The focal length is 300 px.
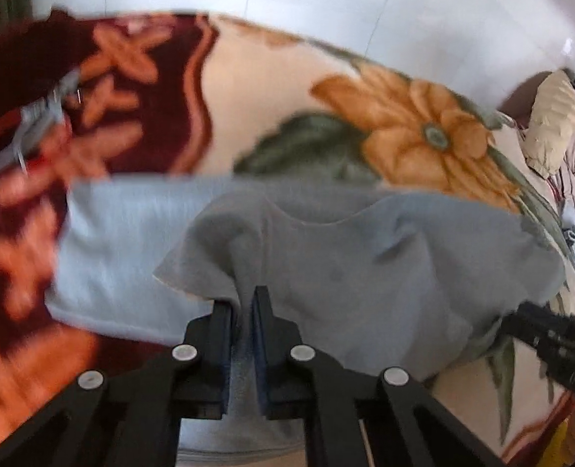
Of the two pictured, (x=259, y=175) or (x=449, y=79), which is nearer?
(x=259, y=175)

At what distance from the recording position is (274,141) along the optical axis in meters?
0.360

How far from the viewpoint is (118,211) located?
0.732 feet

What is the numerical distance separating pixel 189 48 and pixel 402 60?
60.1 cm

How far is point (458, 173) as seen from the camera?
1.557ft

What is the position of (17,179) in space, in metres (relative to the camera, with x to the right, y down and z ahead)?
(-0.254, -0.049, 0.199)

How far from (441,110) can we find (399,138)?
0.207 m

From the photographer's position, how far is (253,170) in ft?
1.005

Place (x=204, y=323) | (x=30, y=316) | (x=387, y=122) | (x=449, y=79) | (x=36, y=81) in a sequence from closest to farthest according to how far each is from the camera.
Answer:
(x=204, y=323) → (x=30, y=316) → (x=36, y=81) → (x=387, y=122) → (x=449, y=79)

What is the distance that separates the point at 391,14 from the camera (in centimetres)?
58.6

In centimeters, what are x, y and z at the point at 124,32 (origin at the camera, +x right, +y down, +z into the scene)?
(-26.1, -34.0, 37.2)

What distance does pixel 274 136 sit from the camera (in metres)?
0.366

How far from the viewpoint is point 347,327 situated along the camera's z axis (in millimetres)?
179

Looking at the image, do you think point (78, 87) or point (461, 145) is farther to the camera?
point (461, 145)

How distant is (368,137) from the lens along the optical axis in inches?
17.39

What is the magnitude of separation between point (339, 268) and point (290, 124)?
25.4 centimetres

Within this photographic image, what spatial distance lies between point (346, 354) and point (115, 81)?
1.374ft

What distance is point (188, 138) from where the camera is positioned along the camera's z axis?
319 millimetres

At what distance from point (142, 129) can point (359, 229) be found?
25.7 cm

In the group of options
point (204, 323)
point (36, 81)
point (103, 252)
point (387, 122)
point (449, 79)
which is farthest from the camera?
point (449, 79)

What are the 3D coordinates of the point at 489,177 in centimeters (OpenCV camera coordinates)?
(42.4, -10.5, 51.8)

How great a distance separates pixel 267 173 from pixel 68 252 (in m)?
0.205
